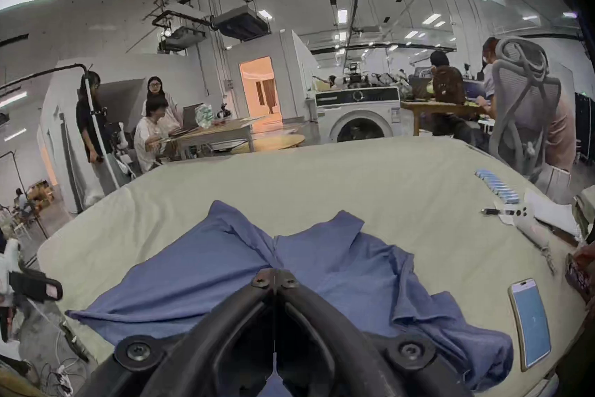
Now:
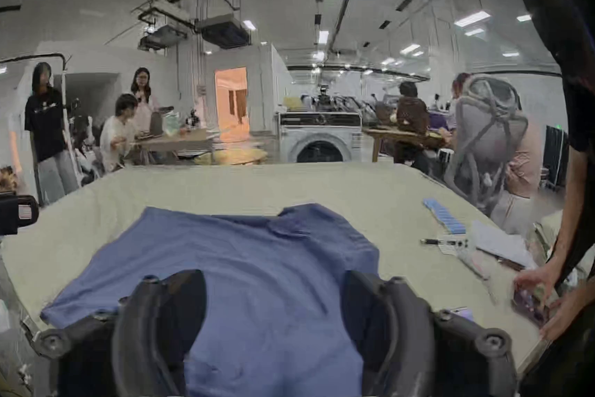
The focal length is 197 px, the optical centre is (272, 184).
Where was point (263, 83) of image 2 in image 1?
[289, 70]
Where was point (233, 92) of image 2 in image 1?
[260, 83]
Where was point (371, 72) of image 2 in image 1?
[396, 47]
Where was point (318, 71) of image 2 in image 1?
[342, 52]
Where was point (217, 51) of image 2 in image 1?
[238, 45]
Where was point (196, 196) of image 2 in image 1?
[240, 183]
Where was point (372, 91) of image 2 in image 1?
[400, 66]
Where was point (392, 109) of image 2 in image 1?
[427, 80]
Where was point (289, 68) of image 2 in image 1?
[312, 52]
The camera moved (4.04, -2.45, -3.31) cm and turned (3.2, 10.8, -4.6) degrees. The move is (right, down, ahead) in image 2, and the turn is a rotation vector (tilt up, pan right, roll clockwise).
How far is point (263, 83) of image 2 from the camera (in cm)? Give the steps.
Same point in image 1: (289, 70)
Lens distortion: too large to triangulate
Estimated depth ≈ 563.5 cm
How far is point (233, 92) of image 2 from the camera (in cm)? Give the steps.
Same point in image 1: (260, 83)
Lens distortion: too large to triangulate
Estimated depth ≈ 590.6 cm
